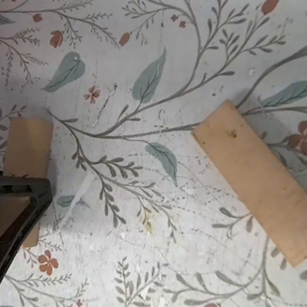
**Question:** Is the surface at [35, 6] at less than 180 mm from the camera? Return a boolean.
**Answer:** false

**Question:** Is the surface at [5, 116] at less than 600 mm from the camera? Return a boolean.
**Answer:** true

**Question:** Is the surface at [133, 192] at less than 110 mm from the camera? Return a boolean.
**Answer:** false

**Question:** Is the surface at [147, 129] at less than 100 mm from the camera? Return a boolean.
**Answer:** false

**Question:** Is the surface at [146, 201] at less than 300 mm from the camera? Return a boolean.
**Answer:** true

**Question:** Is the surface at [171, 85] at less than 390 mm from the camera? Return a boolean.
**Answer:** true

